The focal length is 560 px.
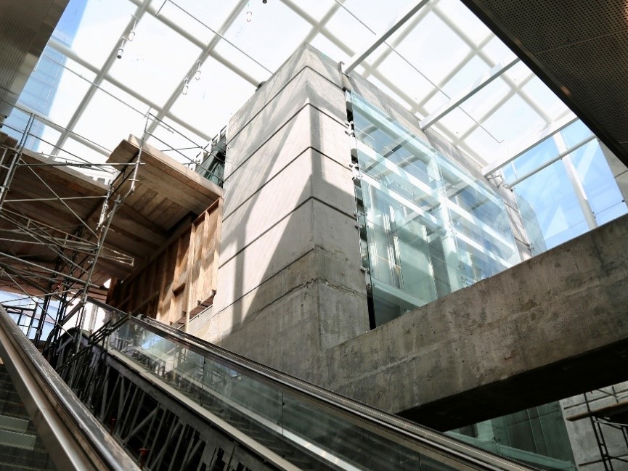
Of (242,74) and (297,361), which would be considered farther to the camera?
(242,74)

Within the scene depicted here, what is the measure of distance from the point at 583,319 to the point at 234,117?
394 inches

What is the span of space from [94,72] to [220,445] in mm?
12380

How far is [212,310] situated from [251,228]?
1.73m

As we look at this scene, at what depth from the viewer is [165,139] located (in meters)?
15.8

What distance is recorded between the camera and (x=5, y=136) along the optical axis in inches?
408

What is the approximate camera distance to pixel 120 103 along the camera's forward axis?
1485cm

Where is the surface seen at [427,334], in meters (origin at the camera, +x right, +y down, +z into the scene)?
(1.23, 1.07, 6.08)

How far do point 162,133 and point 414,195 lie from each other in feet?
28.4

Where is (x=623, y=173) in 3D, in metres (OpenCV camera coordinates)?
(4.18, -0.83, 7.74)

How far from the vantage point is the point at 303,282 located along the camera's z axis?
325 inches

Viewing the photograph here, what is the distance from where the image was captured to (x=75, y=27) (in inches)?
534

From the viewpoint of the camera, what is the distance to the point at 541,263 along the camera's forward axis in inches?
212

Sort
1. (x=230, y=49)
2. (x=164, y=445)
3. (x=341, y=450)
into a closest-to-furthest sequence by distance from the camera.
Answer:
(x=341, y=450), (x=164, y=445), (x=230, y=49)

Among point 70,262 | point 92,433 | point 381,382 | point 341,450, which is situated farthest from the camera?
point 70,262

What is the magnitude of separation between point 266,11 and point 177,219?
5419 millimetres

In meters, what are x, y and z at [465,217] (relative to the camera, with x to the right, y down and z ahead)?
(2.94, -0.35, 11.06)

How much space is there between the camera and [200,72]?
47.6 ft

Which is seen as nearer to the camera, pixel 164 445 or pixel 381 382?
pixel 164 445

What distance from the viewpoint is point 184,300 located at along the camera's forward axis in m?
12.0

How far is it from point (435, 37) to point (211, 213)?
7195mm

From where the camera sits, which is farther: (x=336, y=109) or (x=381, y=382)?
(x=336, y=109)

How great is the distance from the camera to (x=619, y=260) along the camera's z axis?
485cm
